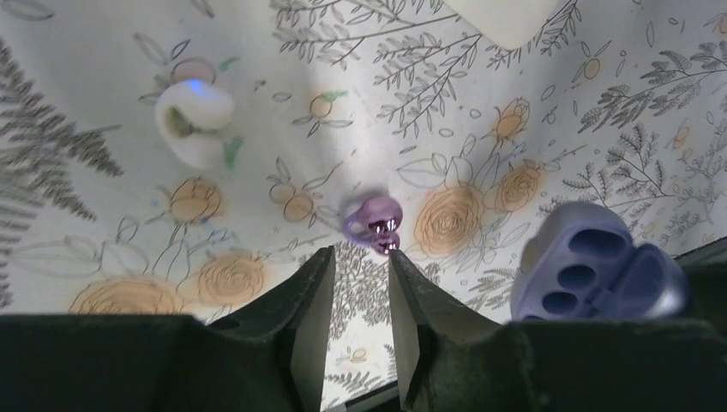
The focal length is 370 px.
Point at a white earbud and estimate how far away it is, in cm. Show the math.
Pixel: (195, 106)
Edge pixels: (183, 162), (200, 80)
Size in pixels = sqrt((200 - 183)**2 + (162 - 80)**2) = 84 px
True size ~ 2.7 cm
Depth = focal length * true size / size in pixels = 370 * 2.7 / 84 = 11.9 cm
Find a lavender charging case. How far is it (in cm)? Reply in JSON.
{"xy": [589, 276], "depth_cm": 14.0}
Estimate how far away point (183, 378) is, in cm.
3.6
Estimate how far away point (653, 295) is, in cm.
11.6
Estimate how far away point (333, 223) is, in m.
0.161
